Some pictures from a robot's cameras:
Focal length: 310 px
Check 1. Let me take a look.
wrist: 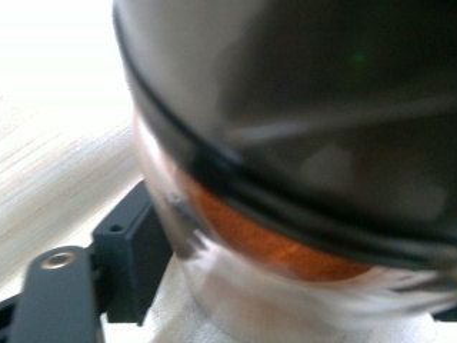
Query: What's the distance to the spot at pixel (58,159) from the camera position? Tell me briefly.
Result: Maybe 14.4 centimeters.
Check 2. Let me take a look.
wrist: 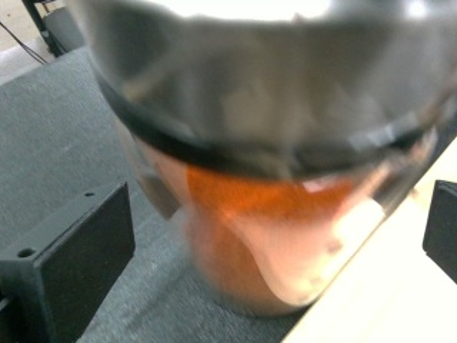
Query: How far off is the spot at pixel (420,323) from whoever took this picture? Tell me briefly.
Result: That's 29.4 centimeters.
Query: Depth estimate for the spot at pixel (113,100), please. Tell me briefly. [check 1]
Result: Approximately 16.5 centimeters.
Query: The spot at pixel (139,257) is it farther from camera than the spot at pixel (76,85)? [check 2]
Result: no
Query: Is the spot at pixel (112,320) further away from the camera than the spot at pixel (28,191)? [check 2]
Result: no
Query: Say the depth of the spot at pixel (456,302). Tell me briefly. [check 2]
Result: Approximately 30.2 centimeters.
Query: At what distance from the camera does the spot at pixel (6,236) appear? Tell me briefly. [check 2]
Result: It's about 35.7 centimeters away.
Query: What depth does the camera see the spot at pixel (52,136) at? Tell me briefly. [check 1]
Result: Its depth is about 15.1 centimeters.
